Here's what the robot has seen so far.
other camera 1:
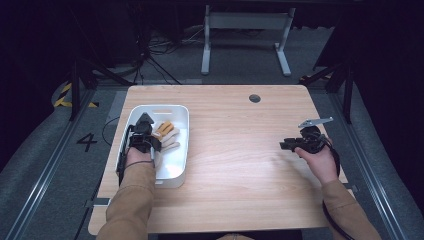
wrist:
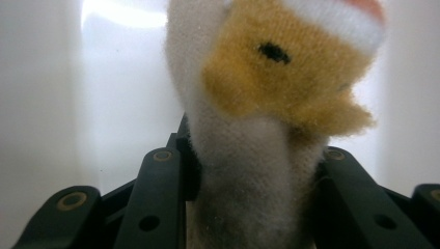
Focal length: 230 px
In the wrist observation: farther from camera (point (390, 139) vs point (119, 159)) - point (390, 139)
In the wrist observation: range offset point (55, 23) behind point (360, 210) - 6.4 cm
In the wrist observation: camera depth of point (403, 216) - 5.2 cm
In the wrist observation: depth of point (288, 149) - 6.5 cm
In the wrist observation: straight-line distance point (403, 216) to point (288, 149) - 3.0 cm
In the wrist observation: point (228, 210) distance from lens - 7.0 cm
